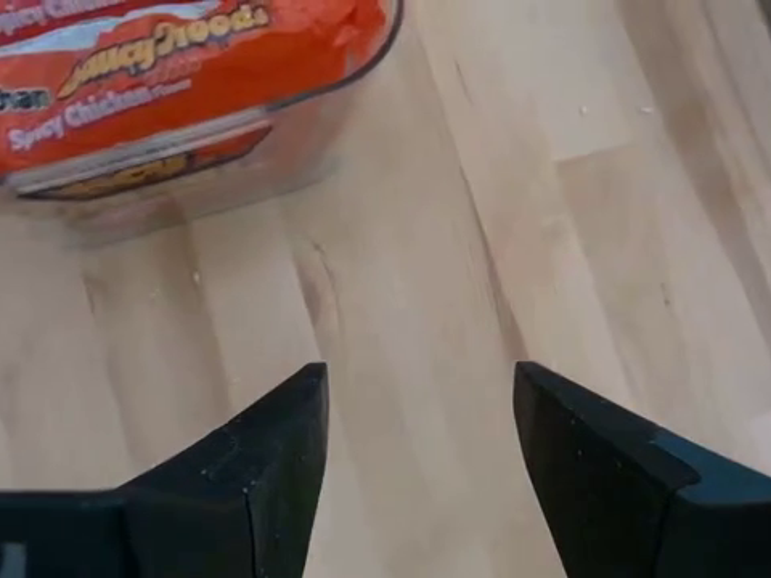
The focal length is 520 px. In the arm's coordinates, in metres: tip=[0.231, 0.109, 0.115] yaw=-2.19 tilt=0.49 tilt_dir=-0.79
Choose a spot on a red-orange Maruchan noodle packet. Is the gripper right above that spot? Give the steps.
Red-orange Maruchan noodle packet: pixel (113, 81)
Where the gripper would land: (374, 369)
Offset right in the image ≈ -0.076 m
Offset up in the image ≈ 0.074 m
Image right, in the arm's axes = (cos(yaw), sin(yaw)) = (cos(-2.19), sin(-2.19)) = (-0.580, -0.814)
Image up, in the arm's axes = (-sin(yaw), cos(yaw)) = (0.814, -0.580)
Move = offset right × image right + offset up × image up = -0.076 × (-0.580, -0.814) + 0.074 × (0.814, -0.580) = (0.104, 0.019) m
Goal = tip + move = (0.231, 0.109) + (0.104, 0.019) = (0.335, 0.128) m
Length of the move = √(0.104² + 0.019²) = 0.106 m
Lined up (within 0.02 m)? 0.106 ≥ 0.02, so no
